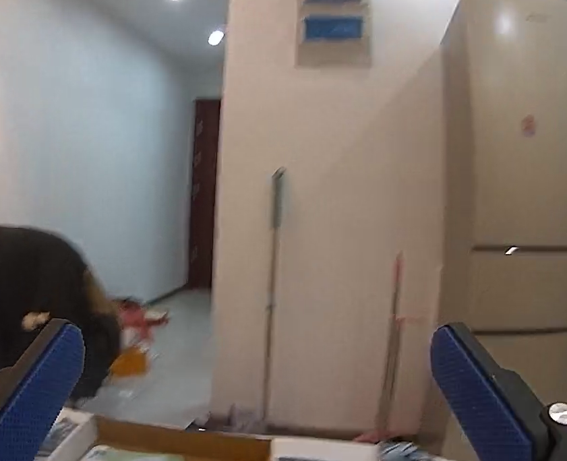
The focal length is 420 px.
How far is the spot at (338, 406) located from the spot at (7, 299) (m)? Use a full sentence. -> As the crow flies, the spot at (338, 406) to the spot at (7, 299) is 1.41 m.
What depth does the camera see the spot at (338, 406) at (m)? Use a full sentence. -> The spot at (338, 406) appears at a camera distance of 1.66 m.
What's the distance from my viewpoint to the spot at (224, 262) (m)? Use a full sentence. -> The depth at the spot at (224, 262) is 1.73 m.
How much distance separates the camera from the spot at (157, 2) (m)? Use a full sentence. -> The spot at (157, 2) lies at roughly 2.60 m from the camera.
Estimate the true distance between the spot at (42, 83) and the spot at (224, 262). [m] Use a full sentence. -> A string stretched from the spot at (42, 83) to the spot at (224, 262) would measure 1.63 m.
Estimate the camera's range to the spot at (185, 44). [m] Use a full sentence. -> The spot at (185, 44) has a depth from the camera of 3.45 m.
